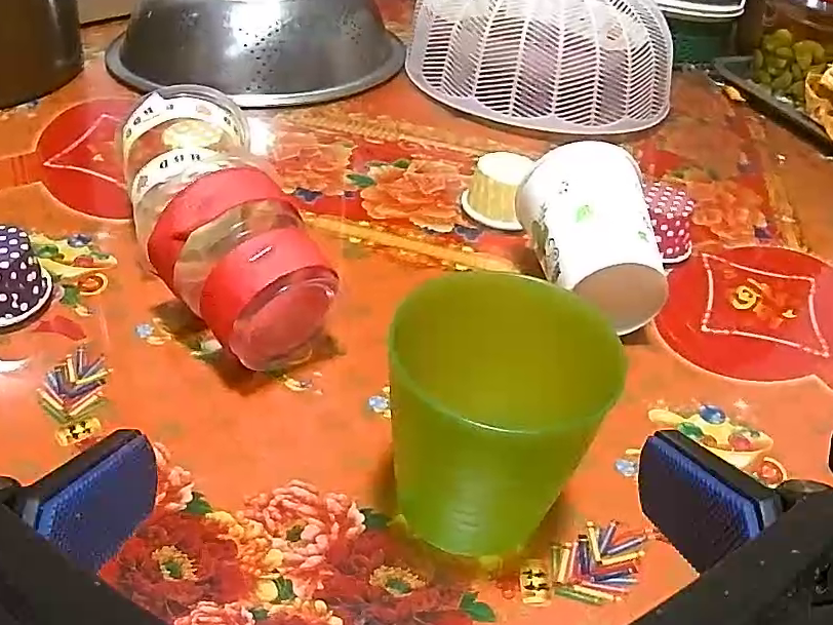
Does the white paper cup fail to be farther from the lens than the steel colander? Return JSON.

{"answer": "yes"}

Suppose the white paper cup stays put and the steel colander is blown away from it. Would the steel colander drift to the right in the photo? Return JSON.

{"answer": "no"}

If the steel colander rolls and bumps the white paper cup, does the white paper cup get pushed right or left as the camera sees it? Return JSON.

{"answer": "right"}

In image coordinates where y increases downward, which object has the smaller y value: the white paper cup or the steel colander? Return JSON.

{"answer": "the steel colander"}

